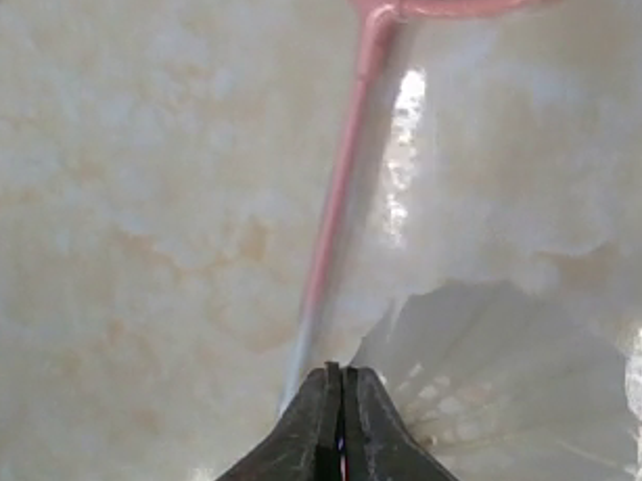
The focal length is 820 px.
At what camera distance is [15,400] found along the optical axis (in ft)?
1.596

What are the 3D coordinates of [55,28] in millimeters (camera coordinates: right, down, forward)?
(-126, -101, 403)

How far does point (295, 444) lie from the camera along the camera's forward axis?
0.336 feet

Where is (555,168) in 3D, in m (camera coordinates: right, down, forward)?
(0.074, -0.023, 0.257)

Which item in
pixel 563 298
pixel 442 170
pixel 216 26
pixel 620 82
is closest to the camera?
pixel 620 82

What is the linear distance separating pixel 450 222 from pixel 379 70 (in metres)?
0.058

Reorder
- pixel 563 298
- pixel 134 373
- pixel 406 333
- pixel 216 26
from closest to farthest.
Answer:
1. pixel 563 298
2. pixel 406 333
3. pixel 216 26
4. pixel 134 373

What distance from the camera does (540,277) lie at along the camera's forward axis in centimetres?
26.6

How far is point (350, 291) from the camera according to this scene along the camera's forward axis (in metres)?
0.316

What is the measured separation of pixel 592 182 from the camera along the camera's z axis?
250mm

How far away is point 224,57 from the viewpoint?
1.106 ft

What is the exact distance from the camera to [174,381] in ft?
1.288

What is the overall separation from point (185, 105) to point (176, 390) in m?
0.134

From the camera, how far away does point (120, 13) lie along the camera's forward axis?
0.372 meters

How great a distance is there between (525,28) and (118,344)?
0.258m

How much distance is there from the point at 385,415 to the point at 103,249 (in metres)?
0.316

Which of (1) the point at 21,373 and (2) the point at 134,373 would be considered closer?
(2) the point at 134,373

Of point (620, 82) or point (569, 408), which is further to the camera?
point (569, 408)

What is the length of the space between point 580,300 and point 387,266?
7.4cm

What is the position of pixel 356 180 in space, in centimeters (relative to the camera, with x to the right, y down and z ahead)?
(1.4, -2.2, 30.5)

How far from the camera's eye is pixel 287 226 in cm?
33.2

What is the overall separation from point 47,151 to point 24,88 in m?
0.034

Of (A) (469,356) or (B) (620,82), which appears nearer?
(B) (620,82)
